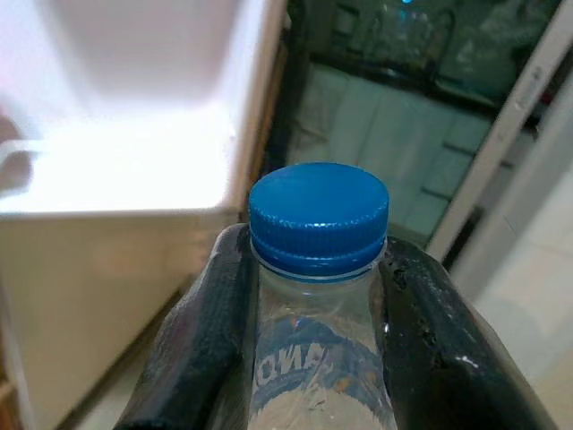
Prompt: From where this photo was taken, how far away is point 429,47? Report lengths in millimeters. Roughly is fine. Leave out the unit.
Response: 941

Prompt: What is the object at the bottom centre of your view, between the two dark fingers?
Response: It is a clear plastic bottle with a blue cap.

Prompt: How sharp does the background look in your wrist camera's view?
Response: The background is blurry and out of focus.

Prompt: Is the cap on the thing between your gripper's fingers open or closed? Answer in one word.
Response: Closed

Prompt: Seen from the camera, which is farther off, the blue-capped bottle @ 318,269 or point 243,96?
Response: point 243,96

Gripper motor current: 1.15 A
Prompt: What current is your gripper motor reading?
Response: 1.15 A

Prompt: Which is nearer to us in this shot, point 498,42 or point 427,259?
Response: point 427,259

